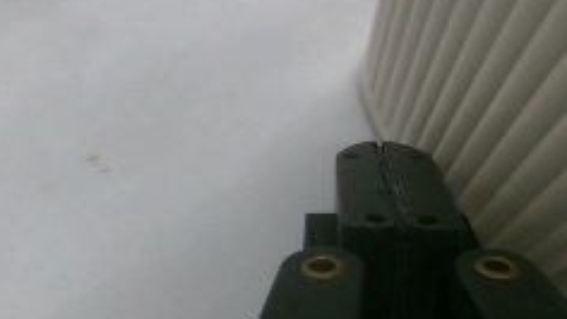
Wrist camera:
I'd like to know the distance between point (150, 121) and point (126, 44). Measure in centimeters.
Close to 2.3 centimeters.
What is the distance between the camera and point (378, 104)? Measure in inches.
4.3 inches, roughly.
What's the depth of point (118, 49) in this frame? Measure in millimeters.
Point (118, 49) sits about 135 millimeters away.
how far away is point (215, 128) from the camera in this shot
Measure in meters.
0.125 meters, roughly.
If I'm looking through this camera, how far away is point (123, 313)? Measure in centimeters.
It's about 10.5 centimeters away.
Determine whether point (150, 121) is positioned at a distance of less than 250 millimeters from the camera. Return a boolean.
true
